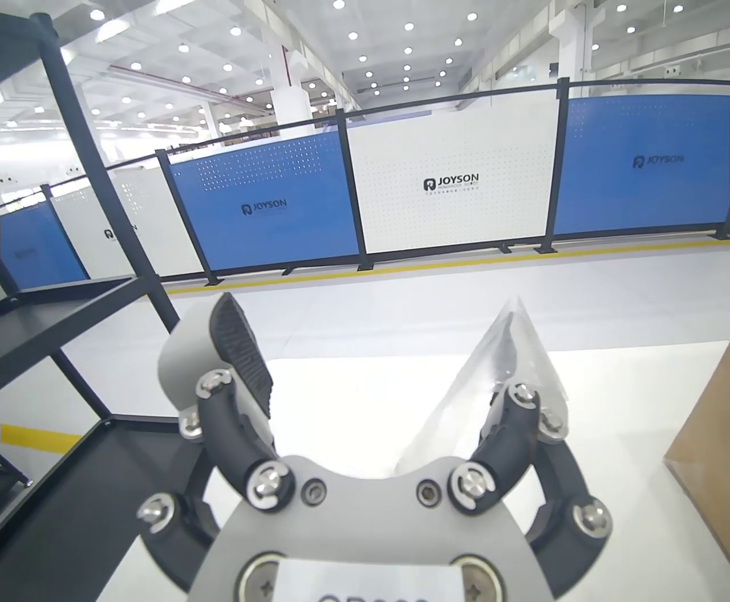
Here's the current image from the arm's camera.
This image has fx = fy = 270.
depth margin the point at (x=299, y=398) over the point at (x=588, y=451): 11.1 centimeters
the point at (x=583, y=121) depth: 170.8 centimeters
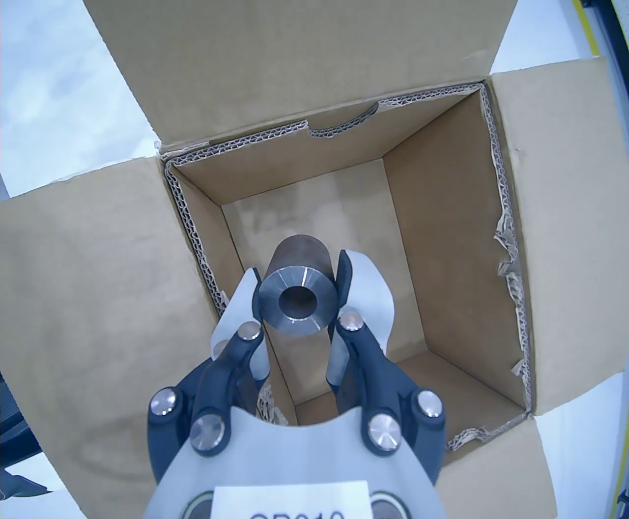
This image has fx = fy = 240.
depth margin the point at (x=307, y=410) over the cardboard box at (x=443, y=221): 7.2 centimeters
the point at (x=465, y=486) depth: 20.5 centimeters
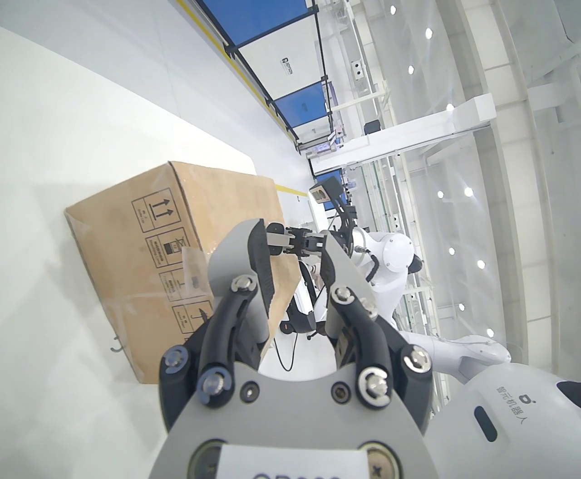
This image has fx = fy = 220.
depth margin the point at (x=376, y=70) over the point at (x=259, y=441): 474.2 centimeters
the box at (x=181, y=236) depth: 19.2 centimeters
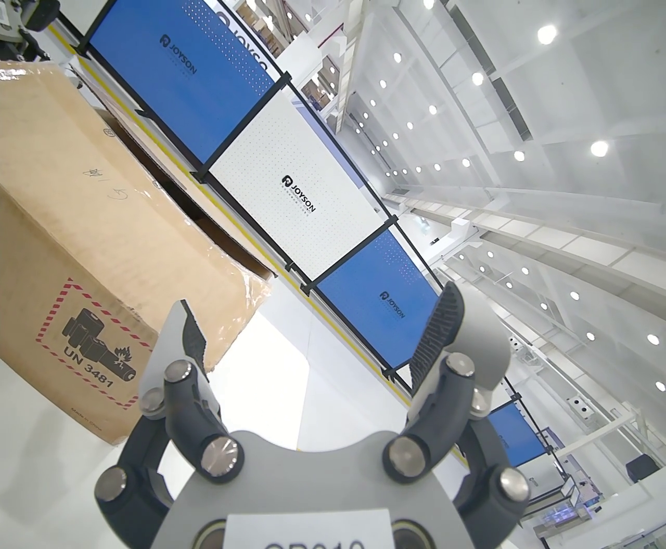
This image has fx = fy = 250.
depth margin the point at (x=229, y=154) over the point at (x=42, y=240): 203.8 centimeters
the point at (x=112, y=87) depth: 197.6 centimeters
